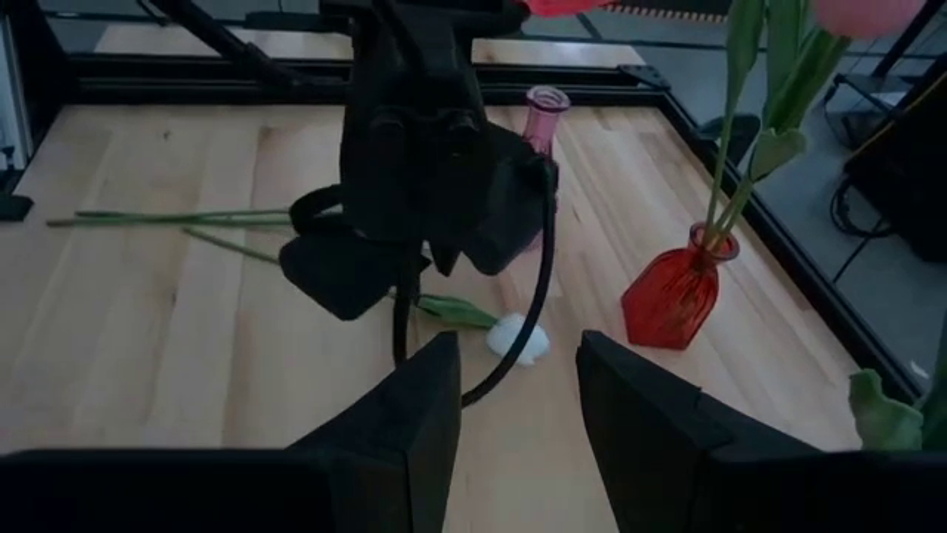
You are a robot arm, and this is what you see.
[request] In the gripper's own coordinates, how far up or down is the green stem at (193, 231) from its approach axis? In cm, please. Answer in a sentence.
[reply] The gripper's vertical error to the green stem at (193, 231), expressed in its own frame, is 6.0 centimeters down.
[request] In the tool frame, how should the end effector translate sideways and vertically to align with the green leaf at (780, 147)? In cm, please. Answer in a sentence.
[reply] The sideways and vertical offset from the gripper's axis to the green leaf at (780, 147) is 12.6 centimeters to the right and 3.1 centimeters up.
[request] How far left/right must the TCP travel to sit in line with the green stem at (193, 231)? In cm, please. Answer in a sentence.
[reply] Compared with the fingertips, the green stem at (193, 231) sits off to the side by 25.9 centimeters to the left.
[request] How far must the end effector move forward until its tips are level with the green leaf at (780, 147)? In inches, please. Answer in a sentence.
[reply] Along the tool axis, the green leaf at (780, 147) sits beyond the tool tip by 5.0 inches.
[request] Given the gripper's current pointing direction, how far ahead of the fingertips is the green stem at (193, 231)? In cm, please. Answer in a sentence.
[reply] The along-axis distance from the fingertips to the green stem at (193, 231) works out to 30.2 centimeters.
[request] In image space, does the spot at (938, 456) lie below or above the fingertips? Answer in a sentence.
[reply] The spot at (938, 456) appears below the fingertips in the image.
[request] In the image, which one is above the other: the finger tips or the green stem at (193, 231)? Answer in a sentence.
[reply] The green stem at (193, 231) appears above the finger tips in the image.
